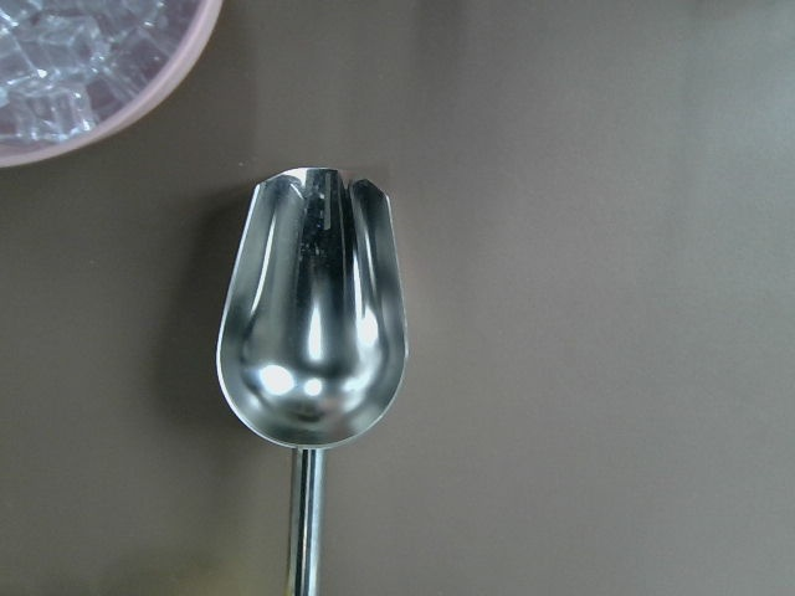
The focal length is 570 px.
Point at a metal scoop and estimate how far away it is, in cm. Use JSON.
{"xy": [311, 356], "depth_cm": 30.5}
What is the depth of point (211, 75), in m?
0.31
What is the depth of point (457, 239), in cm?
32.9
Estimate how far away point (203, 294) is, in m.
0.33
